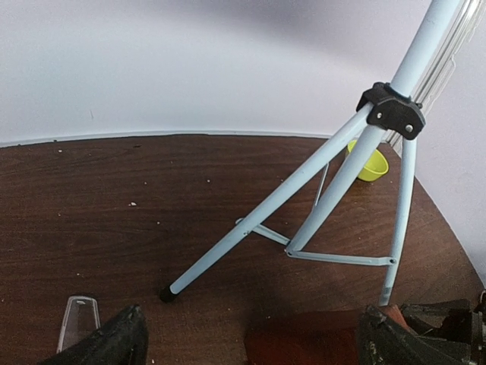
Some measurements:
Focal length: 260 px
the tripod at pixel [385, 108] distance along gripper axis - 11.8 cm
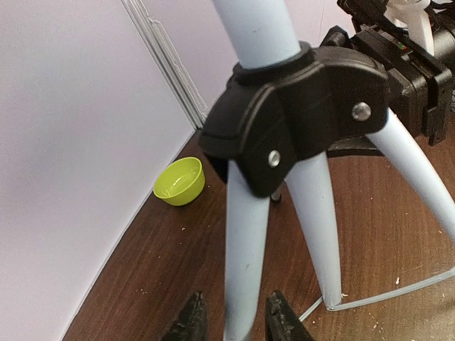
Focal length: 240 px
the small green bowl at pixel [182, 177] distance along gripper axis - 40.6 cm
